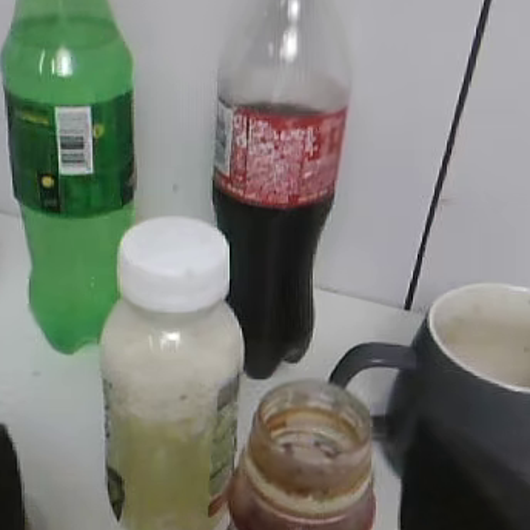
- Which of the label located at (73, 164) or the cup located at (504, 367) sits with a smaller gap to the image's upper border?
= the label
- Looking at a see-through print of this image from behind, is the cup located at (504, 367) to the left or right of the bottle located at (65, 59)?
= left
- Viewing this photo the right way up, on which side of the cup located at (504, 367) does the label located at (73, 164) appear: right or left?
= left
